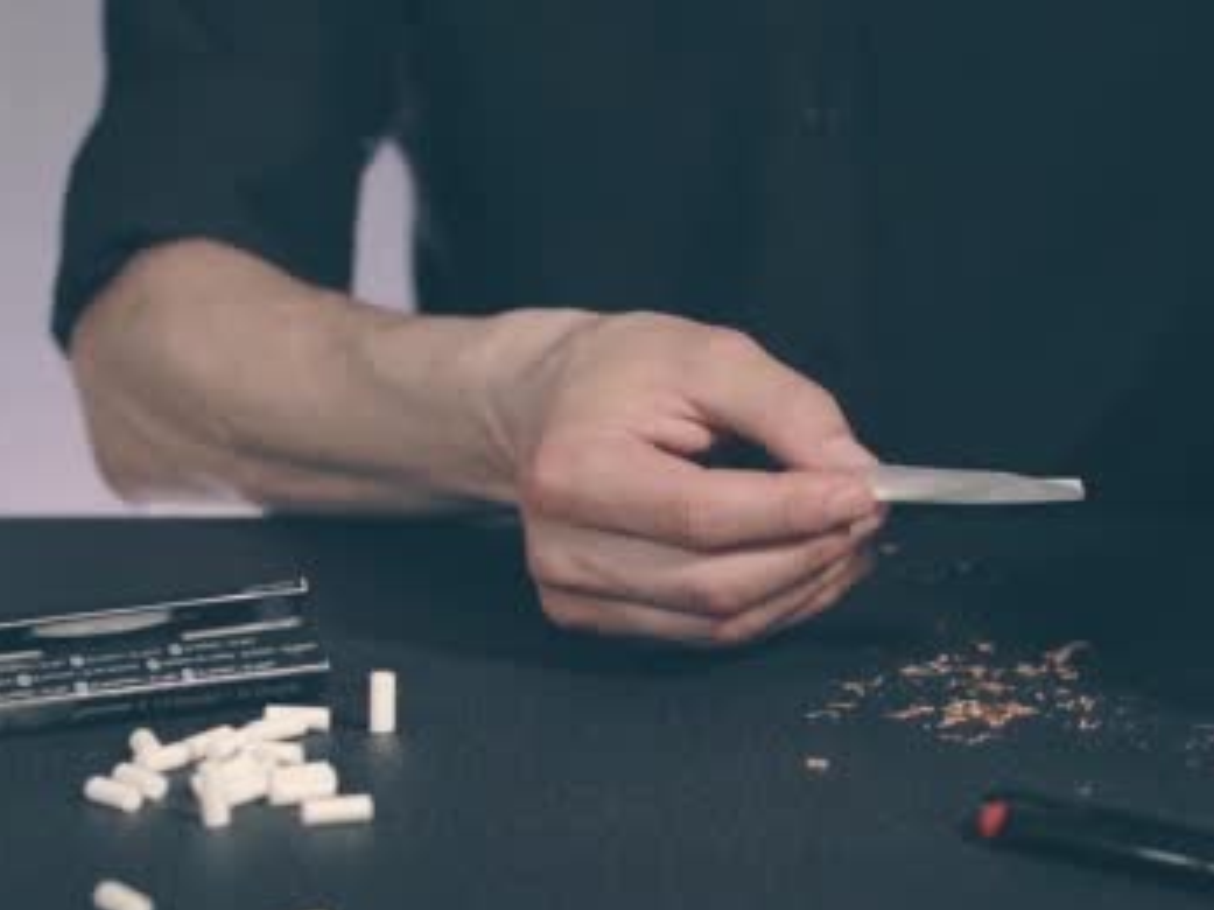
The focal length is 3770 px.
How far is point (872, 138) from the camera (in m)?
1.559
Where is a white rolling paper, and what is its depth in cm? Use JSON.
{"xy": [970, 488], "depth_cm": 109.2}
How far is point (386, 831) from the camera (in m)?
0.965
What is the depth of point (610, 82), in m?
1.557
